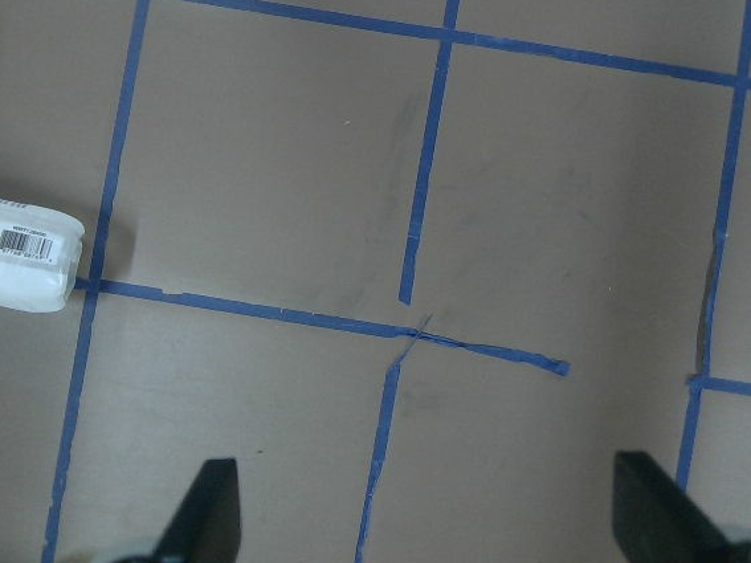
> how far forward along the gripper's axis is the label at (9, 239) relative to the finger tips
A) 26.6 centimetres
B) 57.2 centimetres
A) 26.6 centimetres
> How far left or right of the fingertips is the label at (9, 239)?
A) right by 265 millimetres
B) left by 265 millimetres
B) left by 265 millimetres
